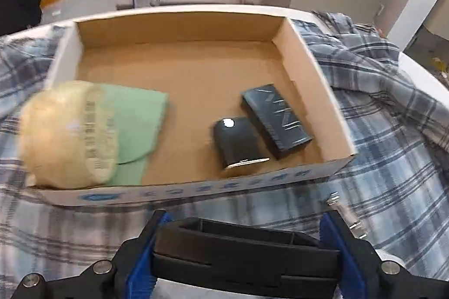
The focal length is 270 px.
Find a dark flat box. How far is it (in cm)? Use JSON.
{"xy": [276, 120], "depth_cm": 22.7}
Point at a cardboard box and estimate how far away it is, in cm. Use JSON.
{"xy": [329, 94], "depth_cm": 22.6}
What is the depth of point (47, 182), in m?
0.131
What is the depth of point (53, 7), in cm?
143.1
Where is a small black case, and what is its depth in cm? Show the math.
Position in the image: (238, 142)
Edge pixels: (214, 146), (261, 137)
Apparent size = sqrt((261 - 214)**2 + (146 - 137)**2) = 48 px
True size ~ 3.5 cm
Distance = focal length * true size / apparent size = 270 * 3.5 / 48 = 19.7 cm
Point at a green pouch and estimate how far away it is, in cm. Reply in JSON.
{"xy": [138, 120], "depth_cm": 20.9}
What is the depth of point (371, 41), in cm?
32.9
